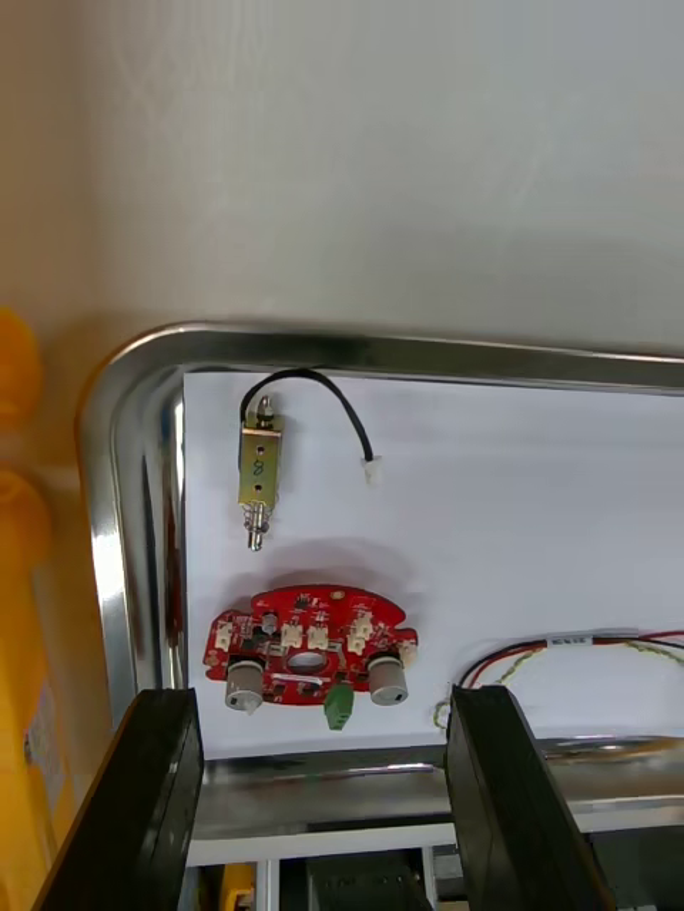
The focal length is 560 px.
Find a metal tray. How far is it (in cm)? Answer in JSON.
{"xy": [131, 422], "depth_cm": 17.3}
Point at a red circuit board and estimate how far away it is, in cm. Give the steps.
Location: (299, 644)
Endpoints: (205, 651), (417, 638)
Span in pixels = √((417 - 205)² + (651 - 638)²) = 212 px
Real span ≈ 9.2 cm
Depth = focal length × real span / span in pixels = 560 × 9.2 / 212 = 24.3 cm
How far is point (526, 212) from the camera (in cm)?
18.2
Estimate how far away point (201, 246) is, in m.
0.174
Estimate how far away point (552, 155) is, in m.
0.175
